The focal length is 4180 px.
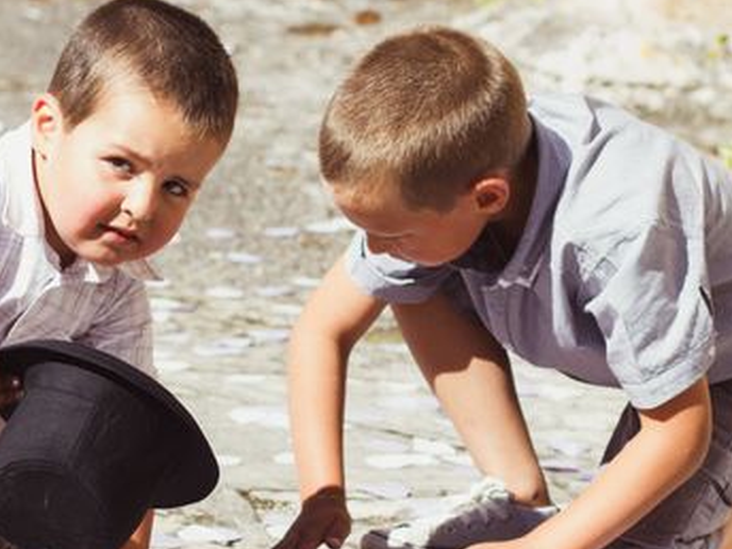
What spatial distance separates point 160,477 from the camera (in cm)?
534

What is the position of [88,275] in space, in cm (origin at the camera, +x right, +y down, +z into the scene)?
(-39, 0, 586)

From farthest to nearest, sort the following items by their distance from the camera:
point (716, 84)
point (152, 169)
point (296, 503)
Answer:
point (716, 84)
point (296, 503)
point (152, 169)

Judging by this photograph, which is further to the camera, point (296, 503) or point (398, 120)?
point (296, 503)

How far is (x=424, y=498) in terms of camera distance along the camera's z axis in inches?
292

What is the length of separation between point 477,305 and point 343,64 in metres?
7.80

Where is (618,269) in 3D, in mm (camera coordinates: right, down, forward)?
(349, -7, 5788)

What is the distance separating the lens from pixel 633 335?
5.76 m

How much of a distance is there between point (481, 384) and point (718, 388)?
0.40m

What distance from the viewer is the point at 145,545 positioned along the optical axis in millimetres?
5853

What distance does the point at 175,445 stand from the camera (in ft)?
17.4

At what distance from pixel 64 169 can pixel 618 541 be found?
1.25m

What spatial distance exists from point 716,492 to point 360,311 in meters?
0.64

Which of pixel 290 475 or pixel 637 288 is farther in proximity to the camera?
pixel 290 475

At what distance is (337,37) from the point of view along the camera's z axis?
587 inches

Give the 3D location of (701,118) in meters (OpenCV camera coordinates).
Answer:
(0.99, -0.46, 12.32)

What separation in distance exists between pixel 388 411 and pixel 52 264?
2.85 metres

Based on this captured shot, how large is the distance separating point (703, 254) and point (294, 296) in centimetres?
466

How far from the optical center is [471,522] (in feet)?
21.6

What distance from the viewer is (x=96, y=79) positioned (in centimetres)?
560

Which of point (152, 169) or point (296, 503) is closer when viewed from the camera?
point (152, 169)

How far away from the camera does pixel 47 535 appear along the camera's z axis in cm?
519

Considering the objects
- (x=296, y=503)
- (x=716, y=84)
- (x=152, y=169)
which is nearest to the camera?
(x=152, y=169)
